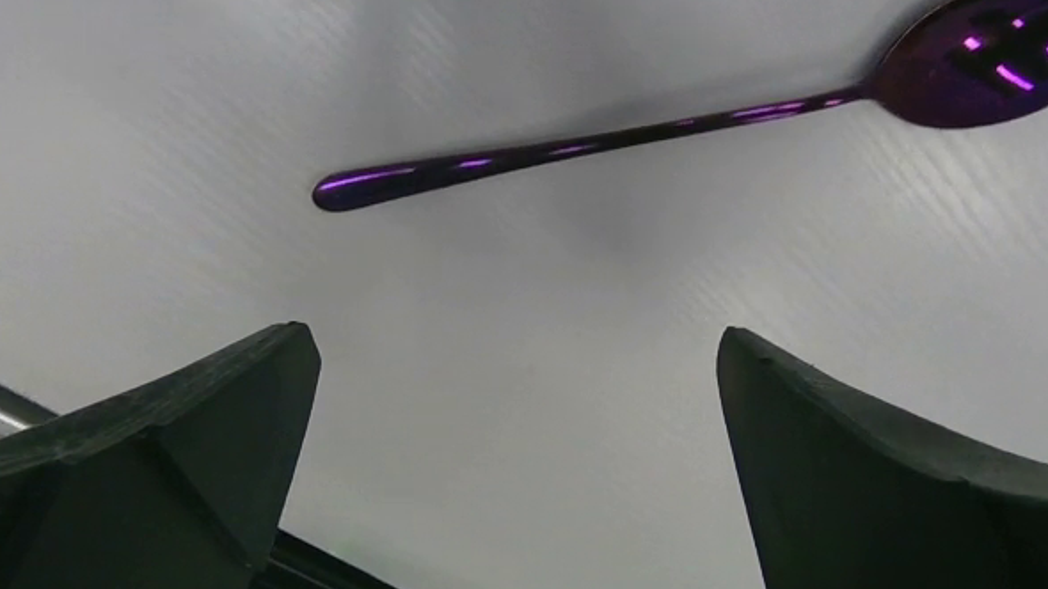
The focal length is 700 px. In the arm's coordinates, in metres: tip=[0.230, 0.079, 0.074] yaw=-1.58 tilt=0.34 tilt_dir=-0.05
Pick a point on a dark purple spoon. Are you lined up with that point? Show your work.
Dark purple spoon: at (1008, 48)
Going straight down, the gripper lands at: (519, 198)
Error right in the image ≈ 0.123 m
Error up in the image ≈ 0.047 m
Image right, in the arm's axes = (cos(yaw), sin(yaw)) = (cos(-1.58), sin(-1.58)) = (-0.009, -1.000)
Image up, in the arm's axes = (-sin(yaw), cos(yaw)) = (1.000, -0.009)
Move = error right × image right + error up × image up = 0.123 × (-0.009, -1.000) + 0.047 × (1.000, -0.009) = (0.046, -0.123) m
New position = tip + move = (0.230, 0.079) + (0.046, -0.123) = (0.276, -0.044) m
Distance to move = √(0.046² + (-0.123)²) = 0.131 m
Lined up (within 0.02 m)? 0.131 ≥ 0.02, so no
